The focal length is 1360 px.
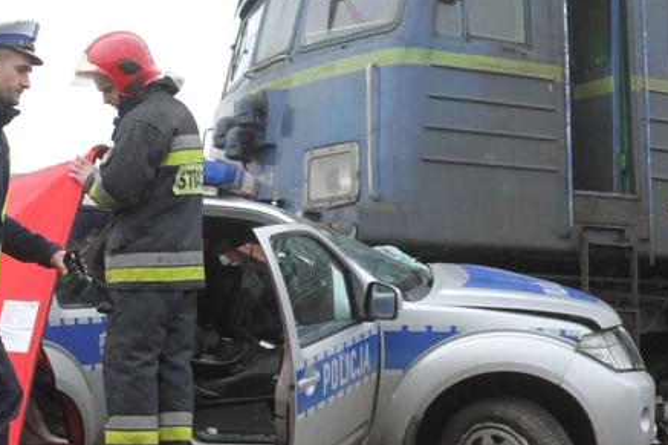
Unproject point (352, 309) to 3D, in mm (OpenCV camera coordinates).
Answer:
(90, 424, 6594)

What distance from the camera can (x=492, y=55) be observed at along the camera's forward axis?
9.15 m

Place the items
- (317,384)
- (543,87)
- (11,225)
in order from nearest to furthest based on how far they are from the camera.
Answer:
(11,225), (317,384), (543,87)

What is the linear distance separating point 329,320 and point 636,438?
1.78 meters

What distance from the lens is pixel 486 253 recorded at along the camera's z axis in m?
9.12

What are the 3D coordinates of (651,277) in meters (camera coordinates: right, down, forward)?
(2.37, 0.41, 10.05)

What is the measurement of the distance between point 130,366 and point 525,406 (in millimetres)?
2367

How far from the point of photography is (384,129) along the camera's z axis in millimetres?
8795

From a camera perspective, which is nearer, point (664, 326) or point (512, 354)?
point (512, 354)

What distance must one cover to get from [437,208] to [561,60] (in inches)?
57.8

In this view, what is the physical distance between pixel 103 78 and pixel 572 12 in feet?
17.9

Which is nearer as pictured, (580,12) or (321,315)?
(321,315)

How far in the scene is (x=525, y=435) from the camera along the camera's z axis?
6710 mm

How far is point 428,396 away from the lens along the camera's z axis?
21.7ft

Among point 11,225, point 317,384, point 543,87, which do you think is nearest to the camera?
point 11,225

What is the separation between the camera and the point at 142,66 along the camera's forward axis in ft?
18.6

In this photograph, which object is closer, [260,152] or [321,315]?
[321,315]

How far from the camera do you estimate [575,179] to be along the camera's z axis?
10.0 m

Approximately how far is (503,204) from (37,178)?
139 inches

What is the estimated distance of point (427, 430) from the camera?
23.0 feet

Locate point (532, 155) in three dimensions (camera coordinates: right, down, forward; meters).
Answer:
(1.35, -0.46, 9.20)

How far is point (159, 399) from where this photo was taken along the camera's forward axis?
5447 mm

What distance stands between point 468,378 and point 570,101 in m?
3.58
